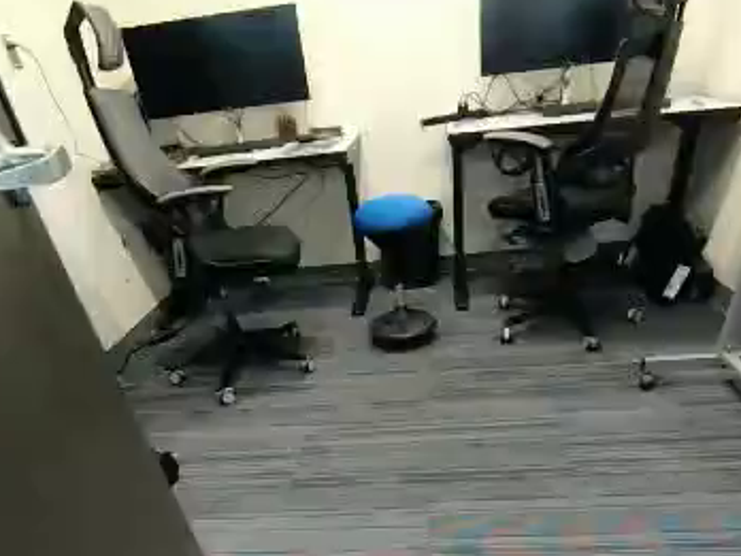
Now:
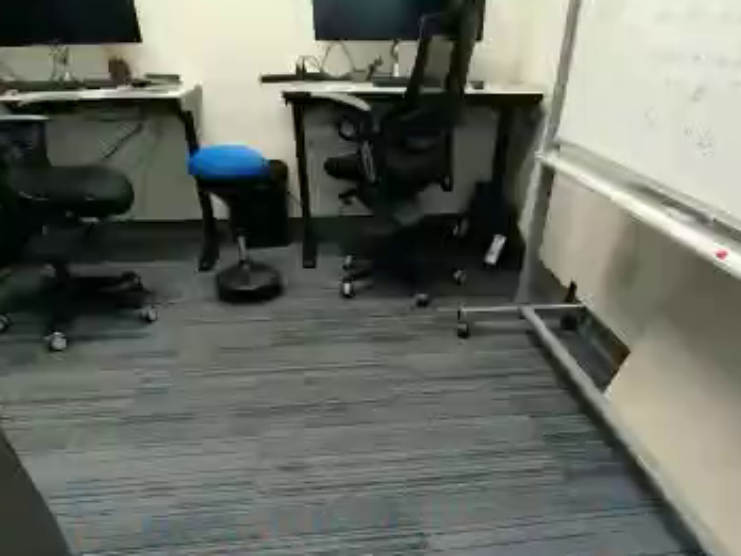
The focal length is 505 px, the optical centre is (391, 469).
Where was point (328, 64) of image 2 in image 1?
[491, 99]
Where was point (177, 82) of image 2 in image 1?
[340, 133]
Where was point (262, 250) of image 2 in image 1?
[411, 291]
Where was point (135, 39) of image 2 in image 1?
[303, 96]
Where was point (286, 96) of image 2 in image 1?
[450, 138]
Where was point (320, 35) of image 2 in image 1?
[486, 70]
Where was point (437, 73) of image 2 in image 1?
[630, 98]
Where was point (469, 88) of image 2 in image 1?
[662, 110]
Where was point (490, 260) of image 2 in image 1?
[669, 295]
